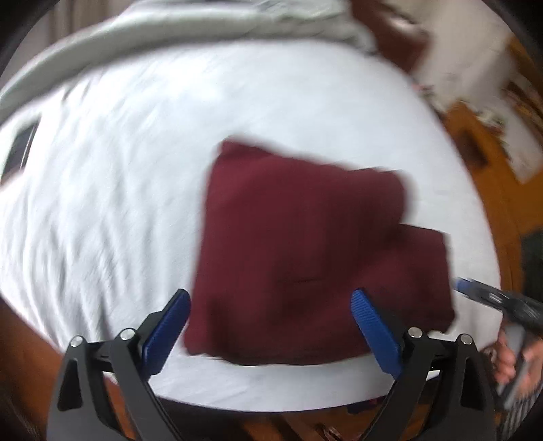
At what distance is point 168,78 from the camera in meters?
0.261

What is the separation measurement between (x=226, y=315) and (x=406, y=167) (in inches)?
17.28

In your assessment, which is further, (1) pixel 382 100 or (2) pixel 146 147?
(1) pixel 382 100

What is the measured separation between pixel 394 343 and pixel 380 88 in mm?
908

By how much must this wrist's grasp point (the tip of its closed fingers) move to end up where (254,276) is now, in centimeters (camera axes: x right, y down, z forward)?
(-1.0, -0.4, 0.5)

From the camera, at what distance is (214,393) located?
140 mm

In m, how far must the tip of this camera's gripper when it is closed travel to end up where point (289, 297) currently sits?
0.017

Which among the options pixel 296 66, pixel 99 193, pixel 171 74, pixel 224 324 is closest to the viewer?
pixel 224 324

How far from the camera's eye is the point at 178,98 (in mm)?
247

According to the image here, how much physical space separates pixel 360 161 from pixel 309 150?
0.320 feet

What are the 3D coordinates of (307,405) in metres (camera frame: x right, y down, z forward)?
(0.039, 0.184, 0.161)

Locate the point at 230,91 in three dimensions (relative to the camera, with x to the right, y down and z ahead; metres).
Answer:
(-0.067, -0.235, 0.294)

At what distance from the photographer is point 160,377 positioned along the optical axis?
129 millimetres

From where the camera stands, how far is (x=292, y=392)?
16.3cm

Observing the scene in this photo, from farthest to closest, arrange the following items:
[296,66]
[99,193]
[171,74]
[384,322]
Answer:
[296,66] > [171,74] > [99,193] > [384,322]

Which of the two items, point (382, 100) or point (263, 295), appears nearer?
point (263, 295)

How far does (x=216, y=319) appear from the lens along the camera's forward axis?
0.130 m

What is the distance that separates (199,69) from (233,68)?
7.9 cm

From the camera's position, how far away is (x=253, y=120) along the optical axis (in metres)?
0.278

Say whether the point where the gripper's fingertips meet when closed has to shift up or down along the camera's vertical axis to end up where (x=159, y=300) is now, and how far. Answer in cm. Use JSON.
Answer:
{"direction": "down", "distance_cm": 2.9}

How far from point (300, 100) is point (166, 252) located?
356mm

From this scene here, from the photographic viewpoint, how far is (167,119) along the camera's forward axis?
0.772 ft

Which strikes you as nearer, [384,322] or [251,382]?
[384,322]

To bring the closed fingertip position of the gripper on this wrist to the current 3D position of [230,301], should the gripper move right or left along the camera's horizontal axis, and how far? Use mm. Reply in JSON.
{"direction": "left", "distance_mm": 26}

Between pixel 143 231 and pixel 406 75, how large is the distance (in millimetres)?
2028

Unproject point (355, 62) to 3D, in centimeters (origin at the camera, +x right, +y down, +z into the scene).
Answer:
(41.2, -81.1, 70.1)

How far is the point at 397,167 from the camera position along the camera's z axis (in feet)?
1.139
